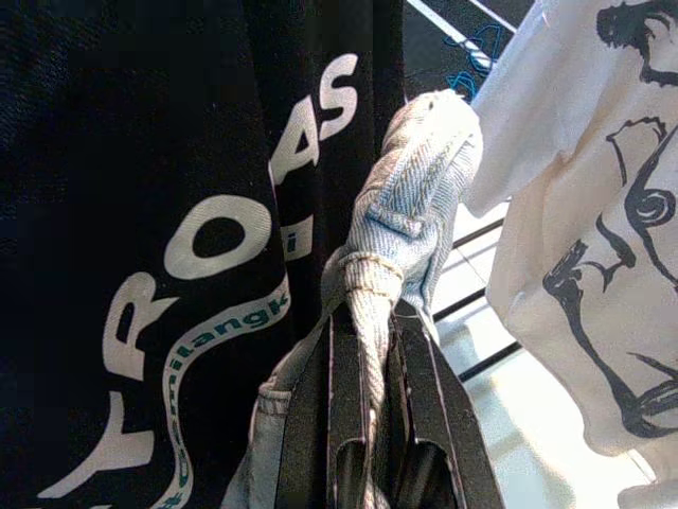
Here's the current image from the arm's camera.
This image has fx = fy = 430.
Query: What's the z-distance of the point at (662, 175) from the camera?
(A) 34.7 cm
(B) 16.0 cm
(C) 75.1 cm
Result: (A) 34.7 cm
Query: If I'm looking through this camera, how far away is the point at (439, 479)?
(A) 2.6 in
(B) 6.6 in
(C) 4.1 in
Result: (A) 2.6 in
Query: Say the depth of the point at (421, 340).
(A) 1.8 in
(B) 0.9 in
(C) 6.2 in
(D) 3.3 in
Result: (D) 3.3 in
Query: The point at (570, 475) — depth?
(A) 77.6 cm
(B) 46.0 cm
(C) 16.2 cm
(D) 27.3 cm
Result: (A) 77.6 cm
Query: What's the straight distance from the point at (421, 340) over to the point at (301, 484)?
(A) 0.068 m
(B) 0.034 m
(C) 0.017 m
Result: (B) 0.034 m
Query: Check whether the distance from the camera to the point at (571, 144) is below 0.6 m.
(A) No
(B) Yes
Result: (B) Yes
